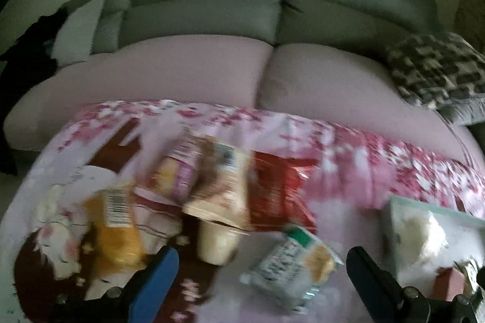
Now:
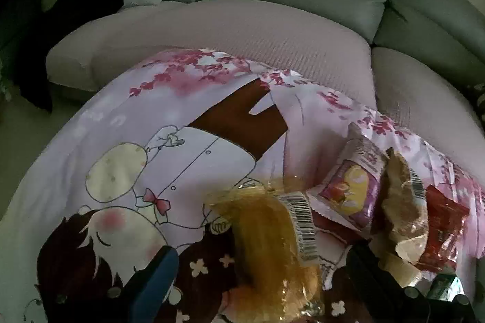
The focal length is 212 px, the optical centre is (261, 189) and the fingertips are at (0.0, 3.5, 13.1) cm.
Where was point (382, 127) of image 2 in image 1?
[231, 120]
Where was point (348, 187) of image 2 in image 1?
[159, 175]
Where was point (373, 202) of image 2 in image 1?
[186, 181]
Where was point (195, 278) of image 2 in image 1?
[86, 254]
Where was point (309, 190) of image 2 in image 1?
[139, 185]
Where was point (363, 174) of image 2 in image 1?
[173, 162]
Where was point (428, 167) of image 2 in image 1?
[285, 137]
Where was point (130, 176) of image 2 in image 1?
[56, 203]
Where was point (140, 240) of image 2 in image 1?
[62, 238]
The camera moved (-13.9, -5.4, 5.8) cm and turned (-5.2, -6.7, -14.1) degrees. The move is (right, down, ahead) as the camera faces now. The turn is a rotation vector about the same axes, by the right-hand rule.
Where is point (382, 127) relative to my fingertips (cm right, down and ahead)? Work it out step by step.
Match in image 1: (231, 120)
Lens distortion: too large to triangulate
Estimated depth ≈ 23.8 cm
Right of the camera ≈ 16.0 cm
Down from the camera ≈ -8.2 cm
From the fingertips = (right, down, depth) − fingertips = (16.0, -8.2, 23.8) − (0.0, 3.5, 13.1) = (16.0, -11.7, 10.7) cm
Would closing now pinch that exact spot? no
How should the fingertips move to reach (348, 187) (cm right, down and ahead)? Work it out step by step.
Match in image 1: (159, 175)
Lens distortion: too large to triangulate
Estimated depth ≈ 15.2 cm
Right of the camera ≈ 6.7 cm
Down from the camera ≈ -0.2 cm
From the fingertips = (right, down, depth) − fingertips = (6.7, -0.2, 15.2) − (0.0, 3.5, 13.1) = (6.7, -3.7, 2.1) cm
Would closing now pinch that exact spot? no
